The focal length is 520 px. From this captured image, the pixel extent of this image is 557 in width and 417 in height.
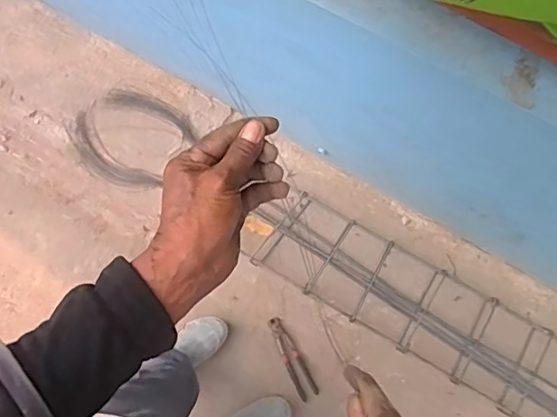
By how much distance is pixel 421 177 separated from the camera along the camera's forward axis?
56.02 inches

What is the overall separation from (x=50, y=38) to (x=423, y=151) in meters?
1.131

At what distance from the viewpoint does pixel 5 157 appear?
145.0 centimetres

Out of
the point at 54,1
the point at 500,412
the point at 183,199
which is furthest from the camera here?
the point at 54,1

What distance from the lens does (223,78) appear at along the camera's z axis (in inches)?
58.25

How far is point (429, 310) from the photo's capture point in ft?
4.474

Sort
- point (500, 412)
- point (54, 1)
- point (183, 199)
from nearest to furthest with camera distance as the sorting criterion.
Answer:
point (183, 199) → point (500, 412) → point (54, 1)

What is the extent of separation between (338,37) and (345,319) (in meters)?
0.749

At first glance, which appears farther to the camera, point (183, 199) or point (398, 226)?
point (398, 226)

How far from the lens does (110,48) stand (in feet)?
4.901

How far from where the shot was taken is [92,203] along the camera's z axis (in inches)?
56.69

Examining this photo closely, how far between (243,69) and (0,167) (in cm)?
73.1

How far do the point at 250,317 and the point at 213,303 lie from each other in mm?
104

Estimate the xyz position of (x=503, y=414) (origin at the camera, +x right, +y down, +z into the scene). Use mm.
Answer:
(556, 505, 1304)

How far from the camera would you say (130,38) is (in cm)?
147.1

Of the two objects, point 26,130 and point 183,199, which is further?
point 26,130

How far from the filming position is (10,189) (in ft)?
4.702

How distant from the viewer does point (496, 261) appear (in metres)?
1.399

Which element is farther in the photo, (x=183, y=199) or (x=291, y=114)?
(x=291, y=114)

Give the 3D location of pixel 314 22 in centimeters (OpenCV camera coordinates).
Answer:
(9.9, -50.4, 135.9)

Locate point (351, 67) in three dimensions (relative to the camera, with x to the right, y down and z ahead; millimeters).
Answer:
(198, -384, 1377)

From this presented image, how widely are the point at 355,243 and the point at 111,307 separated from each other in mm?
1095

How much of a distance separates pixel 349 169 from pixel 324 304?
375mm
